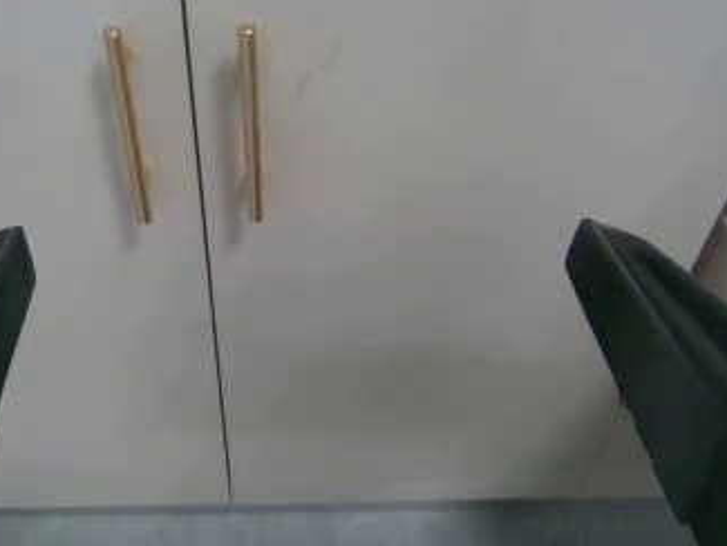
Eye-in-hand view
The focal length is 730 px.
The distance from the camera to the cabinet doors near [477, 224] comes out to 57.0 centimeters.
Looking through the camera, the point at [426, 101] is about 48.6 centimeters away.
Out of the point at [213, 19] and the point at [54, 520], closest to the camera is the point at [213, 19].
